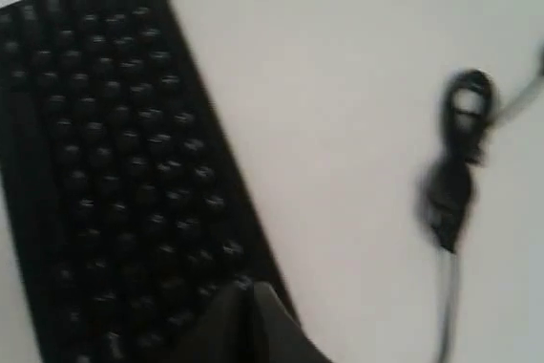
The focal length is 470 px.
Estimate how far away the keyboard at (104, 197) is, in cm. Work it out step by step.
Actual size ~ 13.9 cm
Edge pixels: (10, 220), (237, 166)
Apparent size = sqrt((237 - 10)**2 + (220 - 166)**2) = 233 px
Depth = focal length * actual size / apparent size = 470 * 13.9 / 233 = 28.0 cm
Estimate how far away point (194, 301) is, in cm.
25.2
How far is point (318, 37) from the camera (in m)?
0.320
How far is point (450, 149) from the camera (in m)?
0.285
